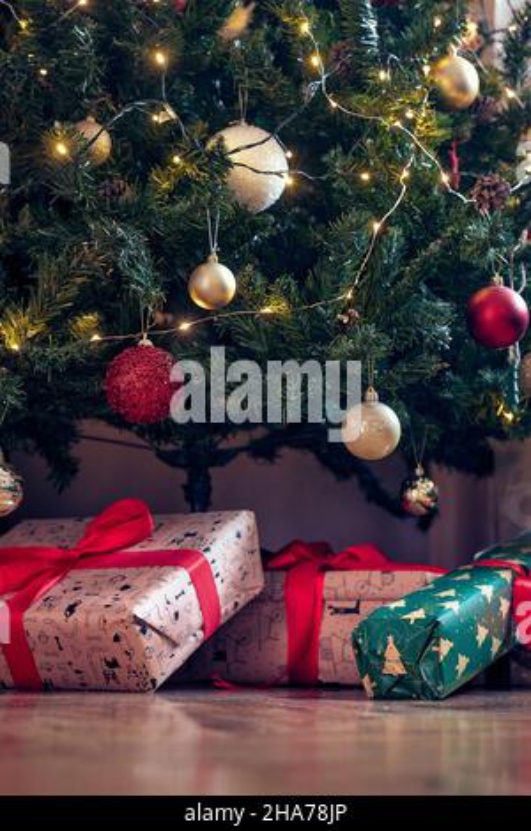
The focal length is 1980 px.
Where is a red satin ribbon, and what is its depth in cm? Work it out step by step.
Location: (310, 594)
Edges: (289, 679), (358, 545)
Size in the image = √((358 − 289)² + (679 − 545)²) = 151 px
True size ≈ 16.9 cm
Depth = focal length × true size / size in the image = 1980 × 16.9 / 151 = 221.6 cm
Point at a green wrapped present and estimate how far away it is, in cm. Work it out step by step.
Location: (438, 633)
Edges: (363, 681), (530, 564)
Size in the image = √((530 − 363)² + (681 − 564)²) = 204 px
True size ≈ 20.6 cm
Depth = focal length × true size / size in the image = 1980 × 20.6 / 204 = 199.9 cm
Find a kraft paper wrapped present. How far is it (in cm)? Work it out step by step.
Location: (305, 617)
Edges: (188, 678), (429, 568)
Size in the image = √((429 − 188)² + (678 − 568)²) = 265 px
True size ≈ 29.6 cm
Depth = focal length × true size / size in the image = 1980 × 29.6 / 265 = 221.2 cm
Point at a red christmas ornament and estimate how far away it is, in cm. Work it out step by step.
Location: (140, 384)
Edges: (138, 423), (142, 345)
Size in the image = √((142 − 138)² + (423 − 345)²) = 78 px
True size ≈ 8.1 cm
Depth = focal length × true size / size in the image = 1980 × 8.1 / 78 = 205.6 cm
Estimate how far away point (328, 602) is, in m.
2.20
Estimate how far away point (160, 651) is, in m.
2.06
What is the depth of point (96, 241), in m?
2.02
